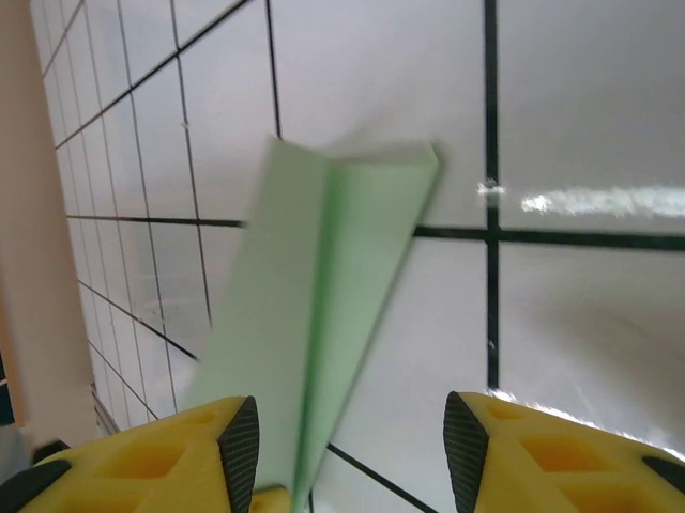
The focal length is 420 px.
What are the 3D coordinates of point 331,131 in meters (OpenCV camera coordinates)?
(-0.004, -0.048, 0.157)

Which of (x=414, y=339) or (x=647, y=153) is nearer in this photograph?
(x=647, y=153)

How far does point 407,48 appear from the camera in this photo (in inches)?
4.92

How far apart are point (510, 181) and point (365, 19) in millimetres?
73

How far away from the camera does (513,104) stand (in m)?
0.104

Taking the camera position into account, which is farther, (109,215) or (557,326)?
(109,215)

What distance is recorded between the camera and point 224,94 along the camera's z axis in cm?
21.2

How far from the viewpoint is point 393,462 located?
161 millimetres

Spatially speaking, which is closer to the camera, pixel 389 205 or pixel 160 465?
pixel 160 465

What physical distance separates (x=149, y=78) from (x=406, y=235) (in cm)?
24.6

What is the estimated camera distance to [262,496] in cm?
17.4

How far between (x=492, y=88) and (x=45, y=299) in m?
0.759

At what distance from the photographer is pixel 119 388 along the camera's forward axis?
54.5 cm

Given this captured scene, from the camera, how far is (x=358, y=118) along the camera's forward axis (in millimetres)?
145

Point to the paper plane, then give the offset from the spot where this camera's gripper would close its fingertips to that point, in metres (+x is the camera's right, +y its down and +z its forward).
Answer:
[321,299], offset (-0.011, -0.018, 0.085)

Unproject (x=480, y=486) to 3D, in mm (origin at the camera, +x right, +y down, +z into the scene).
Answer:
(24, 39, 73)

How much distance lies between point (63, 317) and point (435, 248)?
73.4 centimetres

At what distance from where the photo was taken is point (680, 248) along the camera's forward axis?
0.084m
